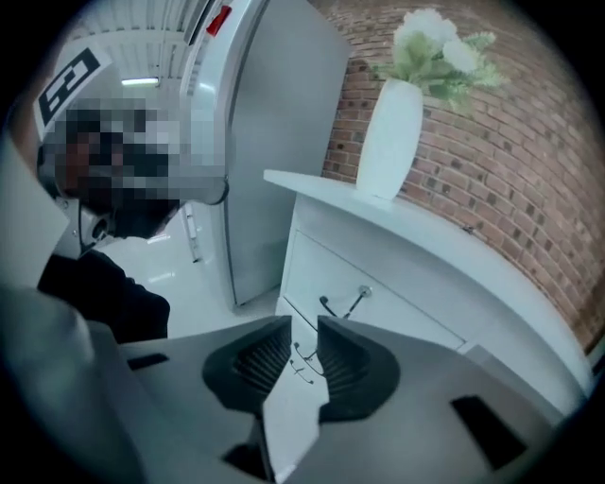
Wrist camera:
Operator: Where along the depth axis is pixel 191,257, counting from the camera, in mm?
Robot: 977 mm from the camera.
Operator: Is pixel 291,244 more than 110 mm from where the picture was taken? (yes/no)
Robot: yes
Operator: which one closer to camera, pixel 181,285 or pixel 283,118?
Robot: That would be pixel 283,118.
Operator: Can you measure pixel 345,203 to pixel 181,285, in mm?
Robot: About 1085 mm apart.
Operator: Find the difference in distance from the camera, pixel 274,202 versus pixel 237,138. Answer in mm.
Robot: That's about 241 mm.
